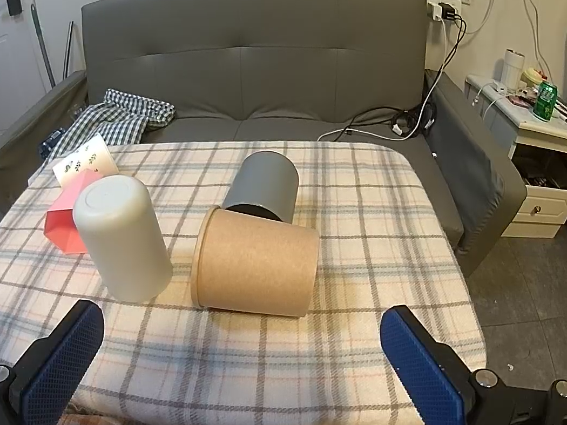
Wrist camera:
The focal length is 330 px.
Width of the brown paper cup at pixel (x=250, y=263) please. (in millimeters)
87 millimeters.
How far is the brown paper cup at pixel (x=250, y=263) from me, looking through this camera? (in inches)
9.2 inches.
